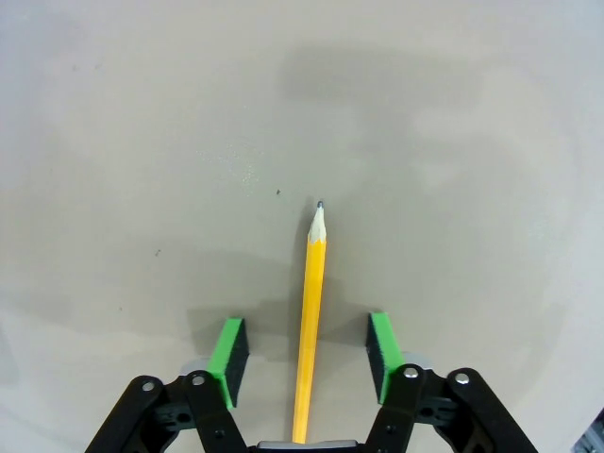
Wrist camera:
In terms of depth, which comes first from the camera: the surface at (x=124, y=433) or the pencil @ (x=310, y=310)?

The surface at (x=124, y=433)

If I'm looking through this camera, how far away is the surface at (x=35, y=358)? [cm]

16.7 cm

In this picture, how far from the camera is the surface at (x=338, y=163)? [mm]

132 mm

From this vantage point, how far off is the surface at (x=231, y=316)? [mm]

154 mm

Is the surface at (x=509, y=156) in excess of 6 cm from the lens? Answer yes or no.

Yes

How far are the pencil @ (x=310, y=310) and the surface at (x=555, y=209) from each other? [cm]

13.1 cm

